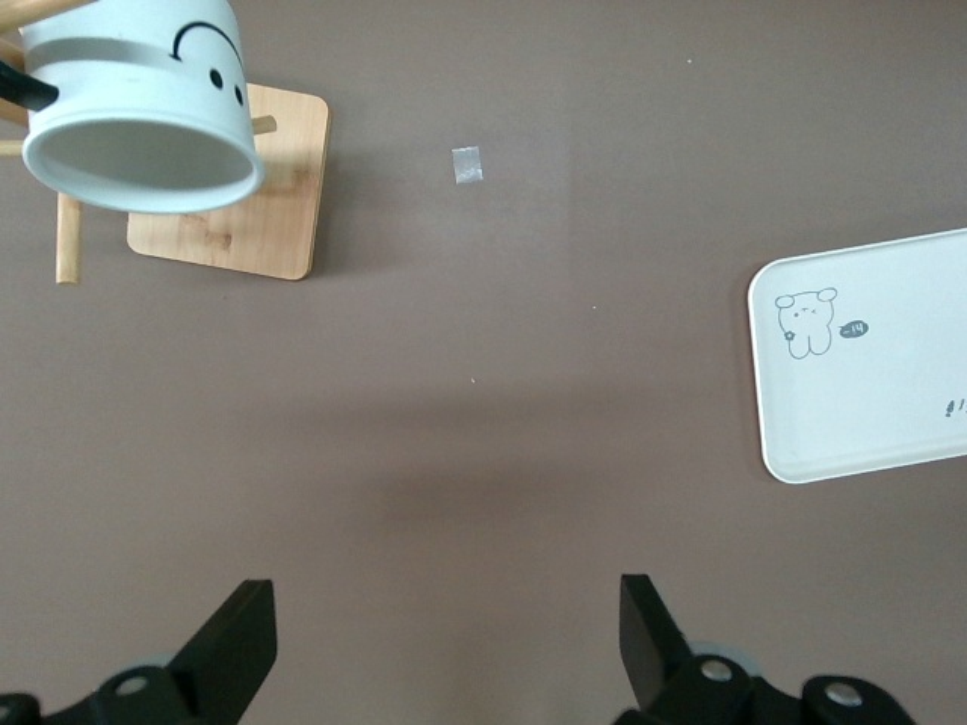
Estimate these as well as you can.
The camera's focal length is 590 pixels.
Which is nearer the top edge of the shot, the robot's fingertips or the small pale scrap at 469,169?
The small pale scrap at 469,169.

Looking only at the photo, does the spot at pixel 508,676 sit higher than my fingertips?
No.

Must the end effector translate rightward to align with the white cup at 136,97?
No.

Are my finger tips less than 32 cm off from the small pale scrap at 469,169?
No.

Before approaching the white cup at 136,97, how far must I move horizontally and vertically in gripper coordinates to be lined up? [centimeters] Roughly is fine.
13 cm left, then 16 cm up.

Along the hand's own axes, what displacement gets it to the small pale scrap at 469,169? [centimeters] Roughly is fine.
1 cm left, then 21 cm up, then 38 cm forward.

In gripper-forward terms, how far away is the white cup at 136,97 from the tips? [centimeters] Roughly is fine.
8 cm.

